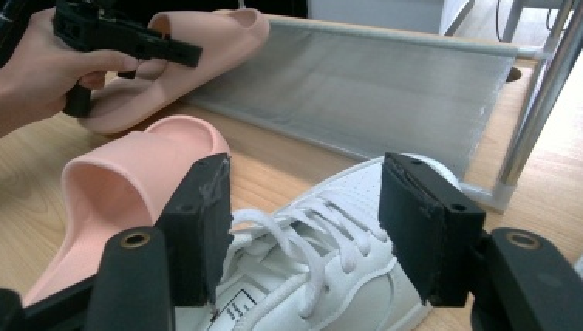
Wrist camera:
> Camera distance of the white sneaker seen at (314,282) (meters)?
~0.127m.
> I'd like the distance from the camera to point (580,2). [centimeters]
~16.3cm.
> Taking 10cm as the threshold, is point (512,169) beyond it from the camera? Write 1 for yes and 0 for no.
1
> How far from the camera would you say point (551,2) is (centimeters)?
~139.1cm.
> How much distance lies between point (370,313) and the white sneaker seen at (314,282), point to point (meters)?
~0.046m.
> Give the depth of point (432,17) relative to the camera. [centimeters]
~163.0cm.
